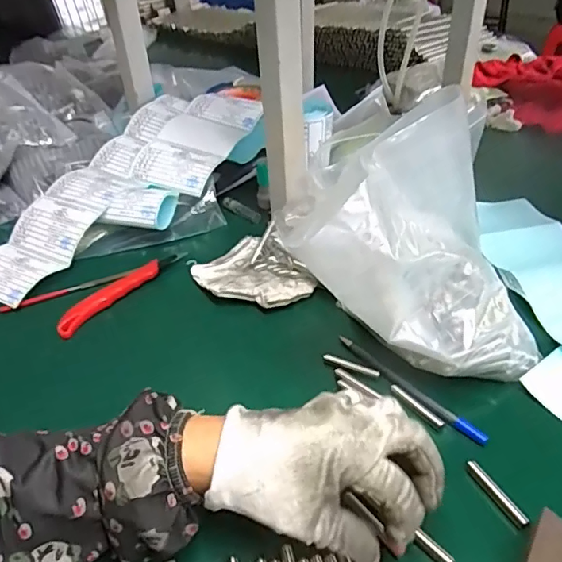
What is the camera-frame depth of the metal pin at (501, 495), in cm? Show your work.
Edge pixels: (466, 461), (525, 527)
True span parallel to the image plane ≈ 5.7 cm
Span in pixels = √((525 − 466)² + (527 − 461)²) = 89 px
Focal length ≈ 510 px
Distance = focal length × true span ÷ span in pixels = 510 × 5.7 ÷ 89 = 32.7 cm
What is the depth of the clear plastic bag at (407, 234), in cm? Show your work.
Edge pixels: (426, 98), (508, 382)
True span parallel to the image plane ≈ 22.3 cm
Span in pixels = √((508 − 426)² + (382 − 98)²) = 296 px
Distance = focal length × true span ÷ span in pixels = 510 × 22.3 ÷ 296 = 38.4 cm
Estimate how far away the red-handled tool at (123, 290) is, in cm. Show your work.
Edge pixels: (63, 339), (185, 253)
True span parallel to the image plane ≈ 15.0 cm
Span in pixels = √((185 − 63)² + (339 − 253)²) = 149 px
Distance = focal length × true span ÷ span in pixels = 510 × 15.0 ÷ 149 = 51.3 cm
